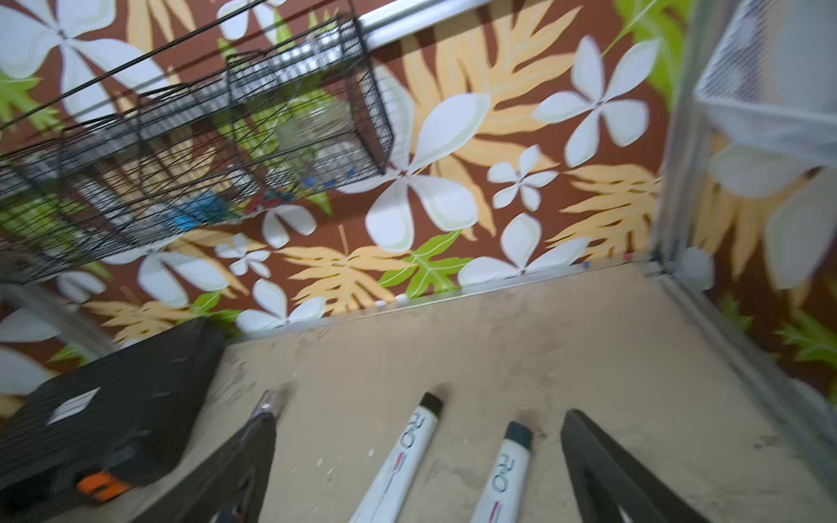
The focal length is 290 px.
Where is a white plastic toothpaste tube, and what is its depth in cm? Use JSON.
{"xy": [385, 487], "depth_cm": 32.3}
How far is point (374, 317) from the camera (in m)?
0.555
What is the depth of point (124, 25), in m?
0.353
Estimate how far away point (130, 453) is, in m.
0.394
